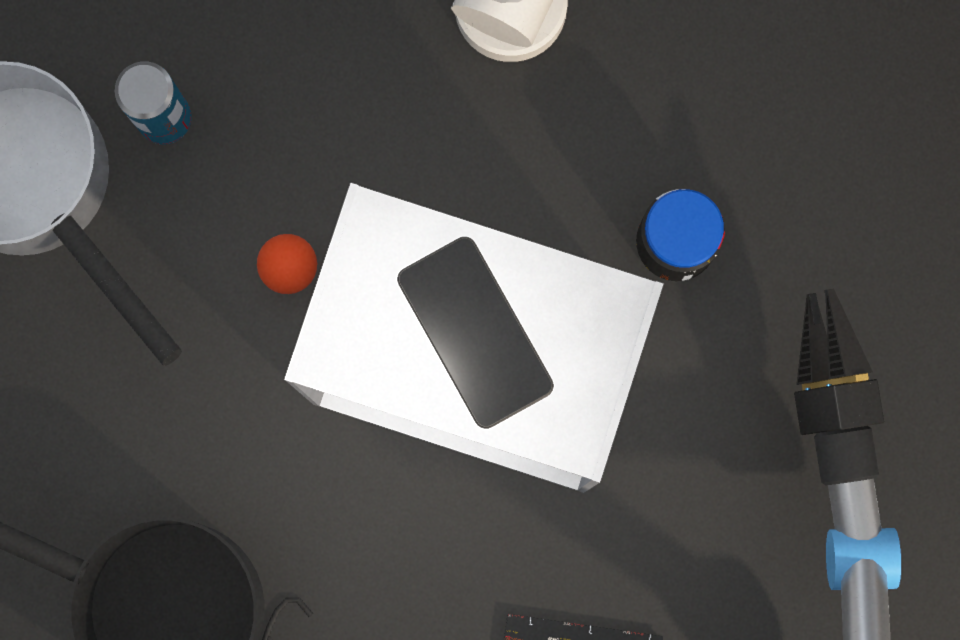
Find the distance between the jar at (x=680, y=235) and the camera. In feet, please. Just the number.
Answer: 6.7
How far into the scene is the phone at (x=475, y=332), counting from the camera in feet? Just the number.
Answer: 5.9
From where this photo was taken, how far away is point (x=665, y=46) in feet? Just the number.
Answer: 7.1
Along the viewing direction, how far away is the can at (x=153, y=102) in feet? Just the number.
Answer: 6.6
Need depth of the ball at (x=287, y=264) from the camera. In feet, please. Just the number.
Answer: 6.8
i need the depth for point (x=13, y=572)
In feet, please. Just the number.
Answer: 6.9
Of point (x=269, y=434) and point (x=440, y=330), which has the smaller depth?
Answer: point (x=440, y=330)
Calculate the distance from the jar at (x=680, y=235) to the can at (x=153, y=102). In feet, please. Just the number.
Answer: 1.6
